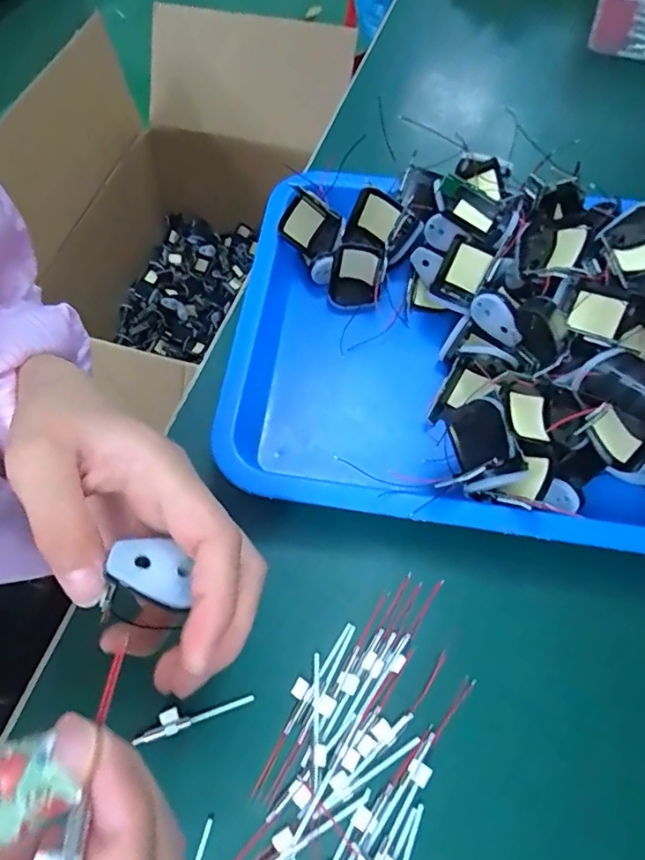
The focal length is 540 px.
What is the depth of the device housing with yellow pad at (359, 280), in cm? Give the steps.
Endpoints: (355, 244), (355, 309)
Real span ≈ 4.5 cm
Span in the image = 309 - 244 = 65 px
Distance = focal length * real span / span in the image = 540 * 4.5 / 65 = 37.4 cm
